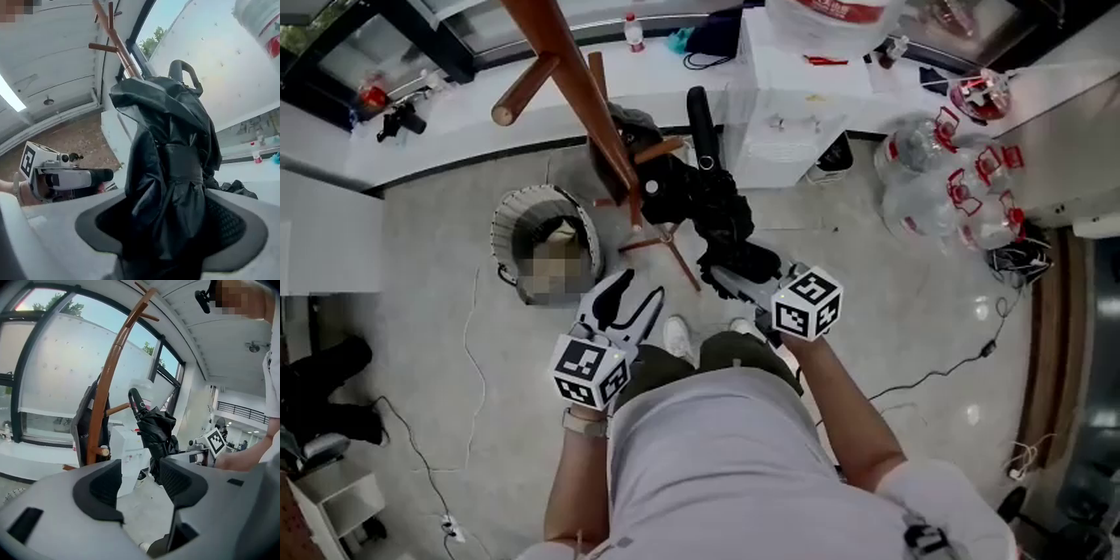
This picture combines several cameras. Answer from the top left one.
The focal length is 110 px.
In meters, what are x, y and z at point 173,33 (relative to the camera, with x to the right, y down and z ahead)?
(0.289, -1.148, 0.893)

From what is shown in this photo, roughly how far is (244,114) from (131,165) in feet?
3.530

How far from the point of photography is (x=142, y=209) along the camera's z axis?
0.082 m

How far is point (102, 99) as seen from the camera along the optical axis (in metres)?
2.995

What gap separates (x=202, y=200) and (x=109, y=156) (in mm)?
3157

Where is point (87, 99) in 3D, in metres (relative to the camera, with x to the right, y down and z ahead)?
(-1.515, -1.085, 3.076)

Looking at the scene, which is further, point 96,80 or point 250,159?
point 96,80

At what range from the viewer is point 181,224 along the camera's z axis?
7.0 cm

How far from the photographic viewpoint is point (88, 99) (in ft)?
10.164

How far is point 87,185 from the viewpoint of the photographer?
0.166 meters

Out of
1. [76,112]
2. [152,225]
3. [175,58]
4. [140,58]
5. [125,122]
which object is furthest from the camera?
[76,112]

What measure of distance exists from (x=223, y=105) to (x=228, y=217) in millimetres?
1098

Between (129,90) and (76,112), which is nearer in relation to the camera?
(129,90)

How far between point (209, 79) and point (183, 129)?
1.090 metres

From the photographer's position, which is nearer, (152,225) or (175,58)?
(152,225)

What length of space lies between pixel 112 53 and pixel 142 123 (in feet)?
7.480

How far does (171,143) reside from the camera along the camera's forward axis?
9.0 centimetres

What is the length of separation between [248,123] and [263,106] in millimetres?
327

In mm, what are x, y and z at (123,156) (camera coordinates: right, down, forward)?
(-330, 311, 2249)

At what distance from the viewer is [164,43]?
105.4 cm

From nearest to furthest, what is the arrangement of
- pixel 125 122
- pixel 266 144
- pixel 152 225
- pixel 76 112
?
pixel 152 225 < pixel 266 144 < pixel 125 122 < pixel 76 112

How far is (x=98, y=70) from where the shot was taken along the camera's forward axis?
6.755ft

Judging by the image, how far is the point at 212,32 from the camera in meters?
0.574
